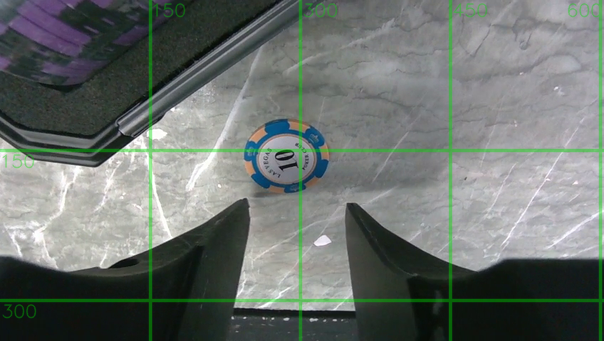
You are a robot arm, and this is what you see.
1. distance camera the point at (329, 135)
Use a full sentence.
From the viewpoint of this photo, the point at (329, 135) is 14.3 centimetres away.
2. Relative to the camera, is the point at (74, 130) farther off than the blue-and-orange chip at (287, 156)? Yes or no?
no
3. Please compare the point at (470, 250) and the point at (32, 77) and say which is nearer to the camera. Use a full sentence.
Of the two, the point at (470, 250) and the point at (32, 77), the one nearest the camera is the point at (32, 77).
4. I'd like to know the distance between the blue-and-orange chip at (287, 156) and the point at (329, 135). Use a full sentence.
The vector from the blue-and-orange chip at (287, 156) to the point at (329, 135) has a length of 2.2 centimetres.
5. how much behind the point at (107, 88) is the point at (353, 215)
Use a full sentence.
In this image, the point at (353, 215) is behind the point at (107, 88) by roughly 4.5 centimetres.
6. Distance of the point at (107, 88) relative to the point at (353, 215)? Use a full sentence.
The distance of the point at (353, 215) from the point at (107, 88) is about 8.9 centimetres.
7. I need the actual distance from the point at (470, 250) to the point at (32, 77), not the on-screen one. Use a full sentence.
In the real scene, the point at (470, 250) and the point at (32, 77) are separated by 22.1 centimetres, point to point.
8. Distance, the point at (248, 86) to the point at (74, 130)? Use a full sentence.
The segment joining the point at (248, 86) and the point at (74, 130) has a length of 6.5 centimetres.
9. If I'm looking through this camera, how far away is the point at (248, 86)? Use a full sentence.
From the lens, the point at (248, 86) is about 12.8 centimetres away.
